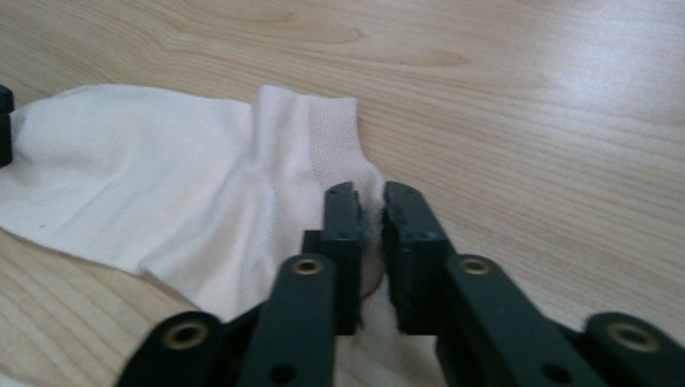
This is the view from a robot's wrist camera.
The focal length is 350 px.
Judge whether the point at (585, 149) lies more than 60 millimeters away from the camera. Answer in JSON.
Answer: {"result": true}
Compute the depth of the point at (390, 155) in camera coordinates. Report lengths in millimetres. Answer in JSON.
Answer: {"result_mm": 131}
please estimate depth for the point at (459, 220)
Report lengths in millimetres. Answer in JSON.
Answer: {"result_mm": 114}
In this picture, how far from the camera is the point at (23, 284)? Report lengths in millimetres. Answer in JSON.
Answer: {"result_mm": 122}
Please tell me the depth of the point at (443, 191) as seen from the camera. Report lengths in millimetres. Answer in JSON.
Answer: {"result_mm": 120}
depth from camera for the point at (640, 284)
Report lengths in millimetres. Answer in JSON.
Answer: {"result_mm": 98}
